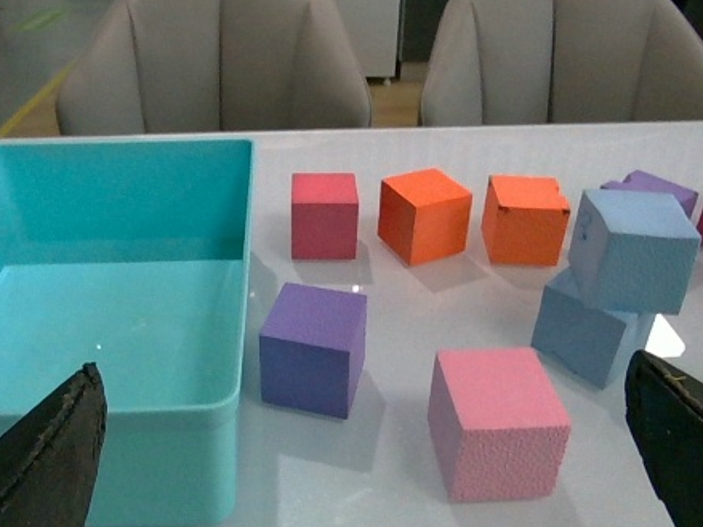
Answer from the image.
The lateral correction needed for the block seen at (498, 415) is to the right.
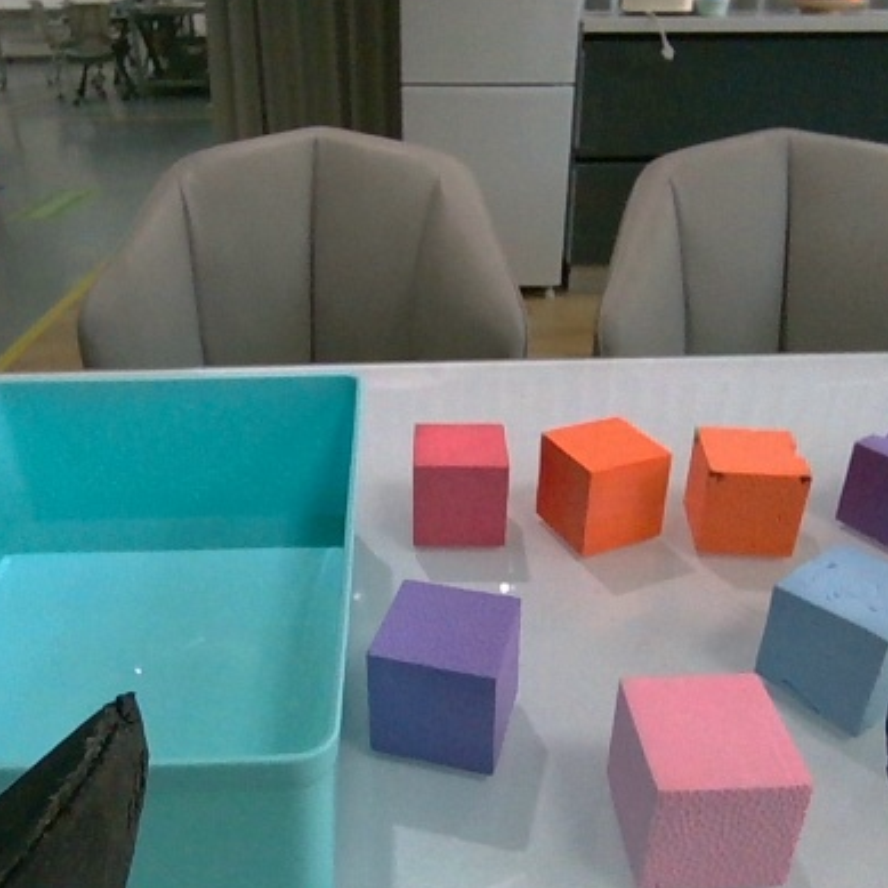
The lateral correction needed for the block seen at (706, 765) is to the right.
